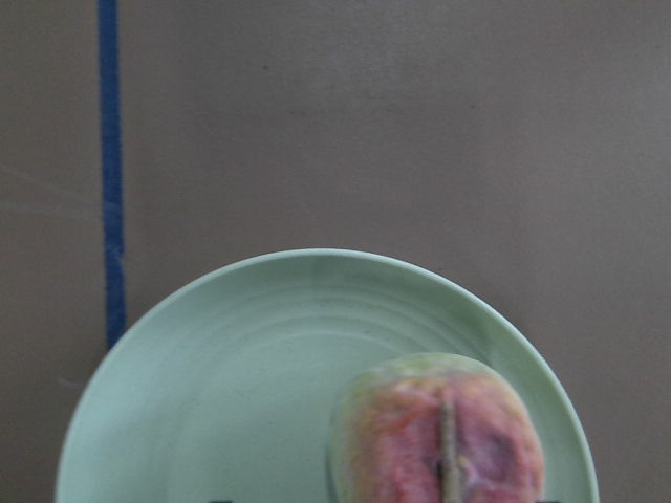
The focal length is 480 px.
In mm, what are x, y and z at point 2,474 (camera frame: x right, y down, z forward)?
(-164, 110, 235)

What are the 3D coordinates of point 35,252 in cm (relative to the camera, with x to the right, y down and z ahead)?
(-14.7, 0.1, 23.6)

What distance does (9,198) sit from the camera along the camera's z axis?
0.775ft

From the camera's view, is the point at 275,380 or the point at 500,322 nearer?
the point at 500,322

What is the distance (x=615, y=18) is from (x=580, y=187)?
8.4cm

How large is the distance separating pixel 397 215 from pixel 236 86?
100 mm

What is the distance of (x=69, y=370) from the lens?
23.6 cm

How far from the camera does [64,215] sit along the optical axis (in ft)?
0.77

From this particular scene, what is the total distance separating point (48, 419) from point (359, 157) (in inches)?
7.78

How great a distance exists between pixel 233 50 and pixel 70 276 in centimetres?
13.5

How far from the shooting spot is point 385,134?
0.23 metres

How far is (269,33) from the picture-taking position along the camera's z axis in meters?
0.23

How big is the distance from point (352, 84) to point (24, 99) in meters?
0.16

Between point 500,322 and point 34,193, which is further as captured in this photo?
point 34,193

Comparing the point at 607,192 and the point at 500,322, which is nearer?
the point at 500,322

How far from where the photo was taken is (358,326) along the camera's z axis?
226 millimetres

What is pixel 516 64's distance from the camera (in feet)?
0.77

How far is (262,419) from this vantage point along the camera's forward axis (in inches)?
8.94

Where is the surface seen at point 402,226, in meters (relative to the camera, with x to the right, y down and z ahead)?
(0.031, -0.011, 0.233)

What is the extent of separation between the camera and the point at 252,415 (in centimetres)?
22.7

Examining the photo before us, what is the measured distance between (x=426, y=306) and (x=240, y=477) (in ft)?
0.39
